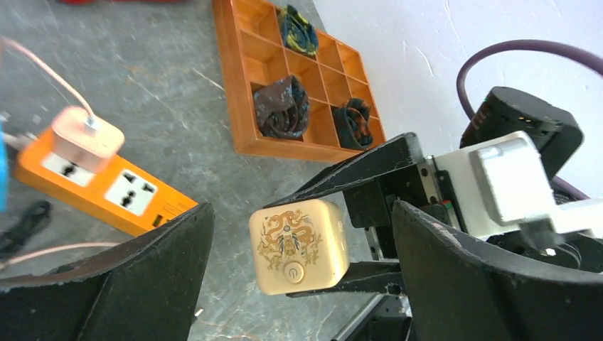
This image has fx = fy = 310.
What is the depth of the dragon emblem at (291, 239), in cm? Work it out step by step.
True span ≈ 4.2 cm
Opposite edges: (258, 244), (319, 235)
Span in the image = sqrt((319 - 258)^2 + (244 - 235)^2) = 62 px
Distance = focal length * true span / span in the image = 310 * 4.2 / 62 = 21.0 cm
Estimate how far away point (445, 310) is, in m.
0.09
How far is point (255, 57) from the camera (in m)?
0.49
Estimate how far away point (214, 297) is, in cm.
32.8
